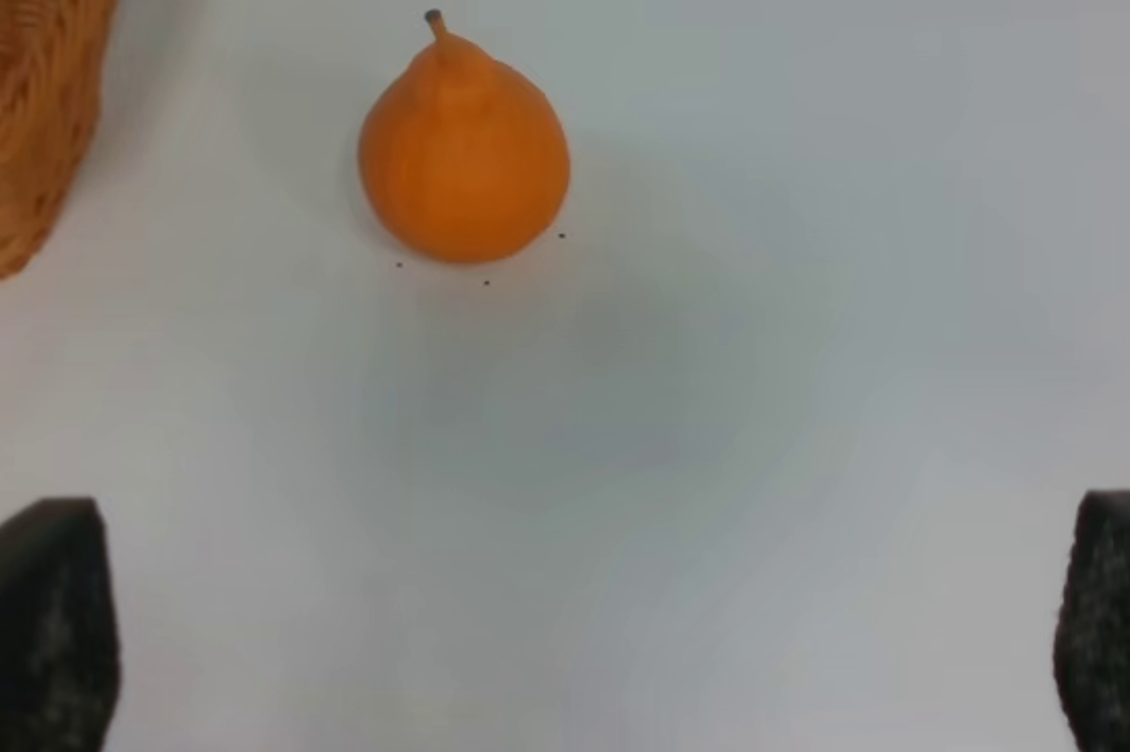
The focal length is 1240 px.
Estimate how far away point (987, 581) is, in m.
0.397
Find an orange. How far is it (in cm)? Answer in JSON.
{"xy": [465, 158], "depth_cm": 44.7}
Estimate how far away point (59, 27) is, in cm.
44.6
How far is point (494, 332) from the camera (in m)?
0.469
